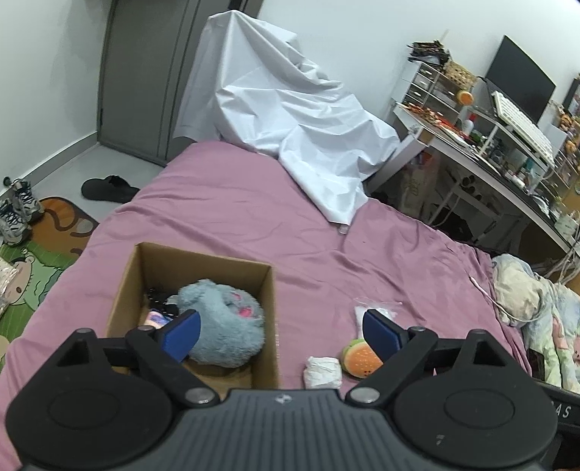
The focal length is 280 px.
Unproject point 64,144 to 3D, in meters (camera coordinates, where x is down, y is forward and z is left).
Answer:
(-0.474, 1.028, 1.129)

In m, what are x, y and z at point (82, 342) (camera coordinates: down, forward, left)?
(0.035, 0.071, 0.070)

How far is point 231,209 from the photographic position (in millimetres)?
495

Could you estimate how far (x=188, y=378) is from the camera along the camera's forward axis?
61 mm

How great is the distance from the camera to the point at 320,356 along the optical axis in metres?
0.34

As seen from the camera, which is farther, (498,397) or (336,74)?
(336,74)

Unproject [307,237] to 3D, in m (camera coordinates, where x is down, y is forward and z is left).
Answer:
(0.004, 0.506, -0.031)

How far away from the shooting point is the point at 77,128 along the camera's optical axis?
1075 millimetres

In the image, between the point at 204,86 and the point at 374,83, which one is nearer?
the point at 204,86

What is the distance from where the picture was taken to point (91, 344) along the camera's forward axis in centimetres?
7.0

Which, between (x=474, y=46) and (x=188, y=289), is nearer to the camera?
(x=188, y=289)

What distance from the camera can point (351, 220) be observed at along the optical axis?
585 mm

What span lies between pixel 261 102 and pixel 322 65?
41.5cm

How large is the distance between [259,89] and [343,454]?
2.620 feet

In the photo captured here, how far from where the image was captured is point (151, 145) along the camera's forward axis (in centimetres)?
125.9

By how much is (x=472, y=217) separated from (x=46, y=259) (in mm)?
1770

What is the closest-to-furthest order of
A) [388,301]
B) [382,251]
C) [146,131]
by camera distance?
[388,301] → [382,251] → [146,131]

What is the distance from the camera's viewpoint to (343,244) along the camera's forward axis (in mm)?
513

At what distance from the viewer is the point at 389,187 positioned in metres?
1.06

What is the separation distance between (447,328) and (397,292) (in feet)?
0.41

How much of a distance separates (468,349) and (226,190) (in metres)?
0.51

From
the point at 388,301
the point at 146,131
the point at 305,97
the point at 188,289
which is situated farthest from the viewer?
the point at 146,131

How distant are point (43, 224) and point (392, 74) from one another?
4.784 ft
